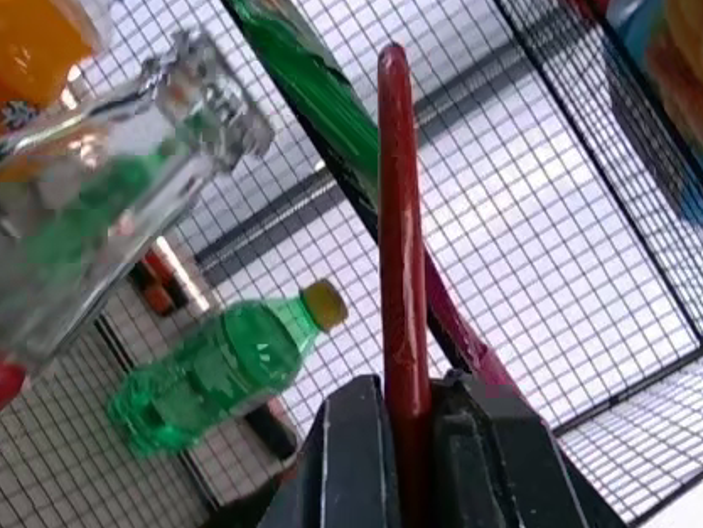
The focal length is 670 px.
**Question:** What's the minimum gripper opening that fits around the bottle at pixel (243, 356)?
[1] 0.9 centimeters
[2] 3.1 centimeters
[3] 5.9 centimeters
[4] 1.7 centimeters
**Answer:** 3

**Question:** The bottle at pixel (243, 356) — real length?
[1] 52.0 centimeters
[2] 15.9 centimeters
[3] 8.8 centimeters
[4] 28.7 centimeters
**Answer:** 2

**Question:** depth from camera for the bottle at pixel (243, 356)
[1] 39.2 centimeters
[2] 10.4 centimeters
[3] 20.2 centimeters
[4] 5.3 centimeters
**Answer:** 1

